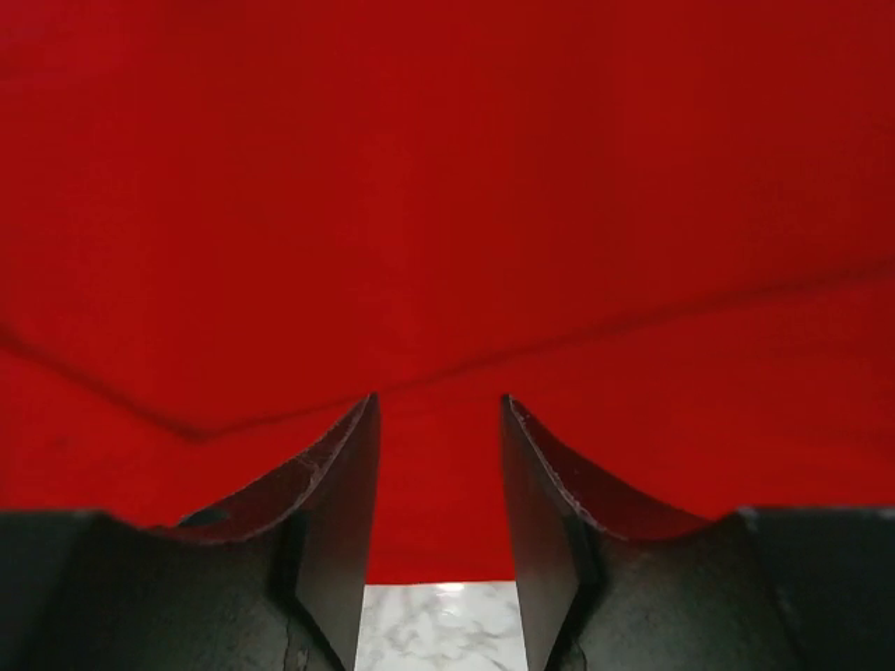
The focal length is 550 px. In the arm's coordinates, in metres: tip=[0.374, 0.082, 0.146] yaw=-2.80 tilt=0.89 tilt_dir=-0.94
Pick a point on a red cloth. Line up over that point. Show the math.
Red cloth: at (604, 210)
Where the gripper would land: (525, 371)
Error right in the image ≈ 0.038 m
Error up in the image ≈ 0.077 m
Image right, in the arm's axes = (cos(yaw), sin(yaw)) = (cos(-2.80), sin(-2.80)) = (-0.942, -0.335)
Image up, in the arm's axes = (-sin(yaw), cos(yaw)) = (0.335, -0.942)
Move = error right * image right + error up * image up = 0.038 * (-0.942, -0.335) + 0.077 * (0.335, -0.942) = (-0.010, -0.085) m
Target = tip + move = (0.374, 0.082) + (-0.010, -0.085) = (0.364, -0.003) m
Distance to move = sqrt((-0.010)^2 + (-0.085)^2) = 0.086 m
Lined up before the move (within 0.02 m)? 0.086 >= 0.02, so no
